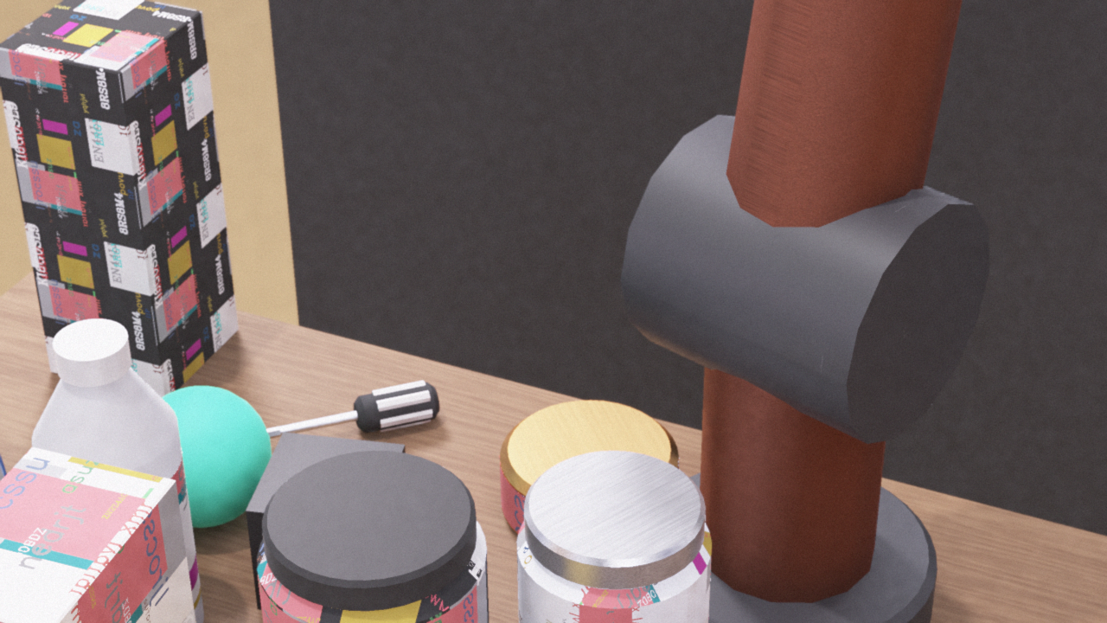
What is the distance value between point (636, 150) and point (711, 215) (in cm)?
50.6

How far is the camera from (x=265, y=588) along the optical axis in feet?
2.53

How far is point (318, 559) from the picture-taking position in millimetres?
755

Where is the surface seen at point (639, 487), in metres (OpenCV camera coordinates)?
(0.034, 0.069, 0.804)

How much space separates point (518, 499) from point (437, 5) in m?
0.46

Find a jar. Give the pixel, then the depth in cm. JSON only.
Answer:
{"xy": [373, 544], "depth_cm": 76.2}

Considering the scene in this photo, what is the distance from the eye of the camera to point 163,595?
75.7 cm

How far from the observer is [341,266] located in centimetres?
146.2

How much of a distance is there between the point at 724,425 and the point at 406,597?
0.17 metres

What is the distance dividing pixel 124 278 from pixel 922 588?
1.384ft

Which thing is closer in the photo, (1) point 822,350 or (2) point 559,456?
(1) point 822,350

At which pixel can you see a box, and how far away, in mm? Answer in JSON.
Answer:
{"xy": [122, 179], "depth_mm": 989}

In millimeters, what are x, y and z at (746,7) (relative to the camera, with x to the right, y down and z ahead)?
(115, -181, 1216)

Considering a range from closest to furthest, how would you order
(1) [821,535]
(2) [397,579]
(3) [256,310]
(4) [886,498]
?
(2) [397,579], (1) [821,535], (4) [886,498], (3) [256,310]

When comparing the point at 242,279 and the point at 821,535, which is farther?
the point at 242,279

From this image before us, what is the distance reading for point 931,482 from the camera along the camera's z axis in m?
1.34

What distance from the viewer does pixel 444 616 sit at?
2.502ft

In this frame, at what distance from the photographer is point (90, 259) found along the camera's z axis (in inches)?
40.42

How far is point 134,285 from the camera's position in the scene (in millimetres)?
1024
